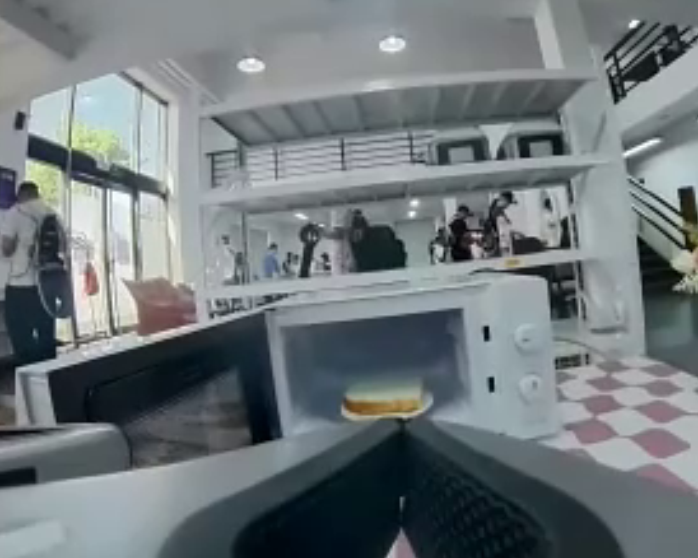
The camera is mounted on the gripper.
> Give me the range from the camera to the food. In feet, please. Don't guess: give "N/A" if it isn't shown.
1.9
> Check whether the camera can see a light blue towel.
no
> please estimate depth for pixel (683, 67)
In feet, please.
9.7
